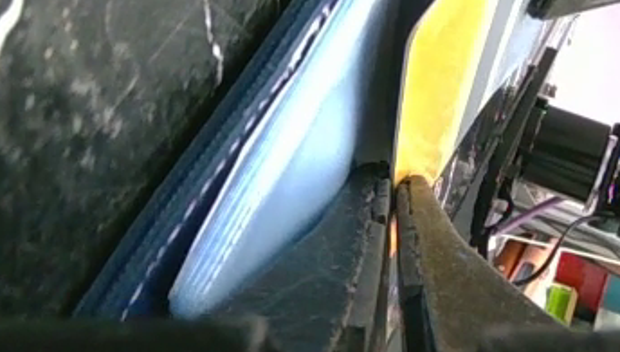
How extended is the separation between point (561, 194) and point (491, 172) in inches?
3.73

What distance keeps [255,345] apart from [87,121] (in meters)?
0.038

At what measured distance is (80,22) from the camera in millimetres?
63

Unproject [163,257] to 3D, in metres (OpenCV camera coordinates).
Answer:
(-0.015, 0.008, 0.083)

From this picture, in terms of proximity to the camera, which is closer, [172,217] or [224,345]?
[224,345]

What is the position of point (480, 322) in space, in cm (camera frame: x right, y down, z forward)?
(1.7, 1.4, 7.8)

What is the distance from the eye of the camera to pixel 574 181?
1.768ft

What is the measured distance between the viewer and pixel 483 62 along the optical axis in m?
0.154

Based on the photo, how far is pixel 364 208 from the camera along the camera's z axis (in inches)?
4.69

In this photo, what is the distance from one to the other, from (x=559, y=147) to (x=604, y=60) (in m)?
0.312

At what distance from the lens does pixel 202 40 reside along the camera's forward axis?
0.082 meters

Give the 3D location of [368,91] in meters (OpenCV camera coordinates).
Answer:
(0.009, -0.013, 0.121)

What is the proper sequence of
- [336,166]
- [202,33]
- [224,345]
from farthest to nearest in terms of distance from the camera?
[336,166] → [202,33] → [224,345]

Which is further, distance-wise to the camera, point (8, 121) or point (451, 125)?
point (451, 125)

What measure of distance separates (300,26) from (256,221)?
0.024 meters

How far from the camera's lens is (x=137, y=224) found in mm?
84

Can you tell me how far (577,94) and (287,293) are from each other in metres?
0.815

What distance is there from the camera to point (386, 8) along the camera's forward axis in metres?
0.116

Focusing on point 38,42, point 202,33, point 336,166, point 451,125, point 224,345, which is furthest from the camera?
point 451,125

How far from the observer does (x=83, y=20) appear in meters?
0.063

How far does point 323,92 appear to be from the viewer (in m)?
0.103

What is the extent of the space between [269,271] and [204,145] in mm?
18
